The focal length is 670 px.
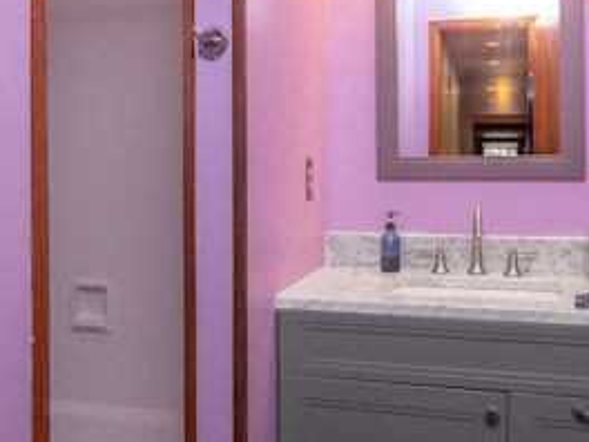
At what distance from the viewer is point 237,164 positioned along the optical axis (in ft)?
4.80

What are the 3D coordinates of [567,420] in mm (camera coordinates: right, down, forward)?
(638, 459, 1610)

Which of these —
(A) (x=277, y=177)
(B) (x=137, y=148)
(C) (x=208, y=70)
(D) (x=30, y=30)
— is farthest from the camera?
(B) (x=137, y=148)

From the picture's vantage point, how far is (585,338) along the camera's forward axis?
158cm

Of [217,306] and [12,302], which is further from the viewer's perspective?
[217,306]

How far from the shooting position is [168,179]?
2.10m

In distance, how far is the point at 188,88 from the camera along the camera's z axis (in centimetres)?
147

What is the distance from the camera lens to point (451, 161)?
2127 mm

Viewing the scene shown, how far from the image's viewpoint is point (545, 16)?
202cm

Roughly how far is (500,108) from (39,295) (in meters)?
1.67

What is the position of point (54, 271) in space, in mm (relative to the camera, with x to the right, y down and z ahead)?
(-798, 159, 2276)

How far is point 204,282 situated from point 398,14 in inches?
45.4

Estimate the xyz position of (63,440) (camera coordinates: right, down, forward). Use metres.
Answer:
(-0.74, 0.69, 2.24)

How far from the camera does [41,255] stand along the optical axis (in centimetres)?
76

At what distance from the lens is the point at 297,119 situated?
6.26 feet

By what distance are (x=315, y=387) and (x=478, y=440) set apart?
412mm

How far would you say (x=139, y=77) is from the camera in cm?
209

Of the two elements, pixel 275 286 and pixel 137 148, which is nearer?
pixel 275 286

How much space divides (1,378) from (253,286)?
885 millimetres

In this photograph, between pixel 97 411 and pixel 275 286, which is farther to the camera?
pixel 97 411

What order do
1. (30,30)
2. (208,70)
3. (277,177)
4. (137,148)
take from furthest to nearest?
(137,148), (277,177), (208,70), (30,30)

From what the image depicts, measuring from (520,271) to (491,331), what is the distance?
50cm

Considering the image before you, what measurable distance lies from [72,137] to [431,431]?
141cm
